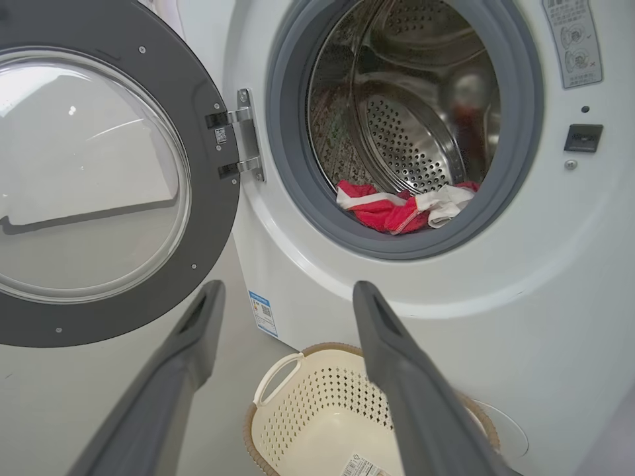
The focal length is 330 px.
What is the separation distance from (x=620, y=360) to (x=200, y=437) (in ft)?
1.99

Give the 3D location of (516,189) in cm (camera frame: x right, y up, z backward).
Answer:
(18.8, 4.6, -33.6)

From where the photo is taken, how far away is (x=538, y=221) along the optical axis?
1.098ft

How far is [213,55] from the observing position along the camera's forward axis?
18.73 inches

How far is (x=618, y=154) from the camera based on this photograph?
0.903 ft

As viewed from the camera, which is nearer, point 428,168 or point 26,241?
point 26,241

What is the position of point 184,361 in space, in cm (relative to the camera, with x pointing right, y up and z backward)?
(-3.1, -2.8, -7.0)

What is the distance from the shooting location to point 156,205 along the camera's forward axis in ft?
1.46

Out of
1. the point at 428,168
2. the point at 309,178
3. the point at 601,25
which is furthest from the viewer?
the point at 428,168

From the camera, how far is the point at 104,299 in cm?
42.7

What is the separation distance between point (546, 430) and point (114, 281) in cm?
60.1

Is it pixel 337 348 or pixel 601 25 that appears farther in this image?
pixel 337 348

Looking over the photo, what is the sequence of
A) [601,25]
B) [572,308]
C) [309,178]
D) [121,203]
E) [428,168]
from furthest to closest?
1. [428,168]
2. [309,178]
3. [121,203]
4. [572,308]
5. [601,25]

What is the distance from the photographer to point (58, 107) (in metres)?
0.34

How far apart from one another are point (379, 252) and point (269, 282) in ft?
0.87

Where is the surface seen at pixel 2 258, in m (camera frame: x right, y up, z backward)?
(-0.380, -0.023, -0.340)

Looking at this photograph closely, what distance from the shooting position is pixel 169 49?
407 mm

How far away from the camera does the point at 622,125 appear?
26.8cm

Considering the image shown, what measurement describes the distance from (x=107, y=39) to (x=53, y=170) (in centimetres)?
16.5

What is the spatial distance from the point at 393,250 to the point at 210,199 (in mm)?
282

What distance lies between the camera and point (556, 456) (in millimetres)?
407

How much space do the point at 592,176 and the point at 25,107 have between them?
555mm

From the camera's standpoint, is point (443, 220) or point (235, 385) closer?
point (443, 220)
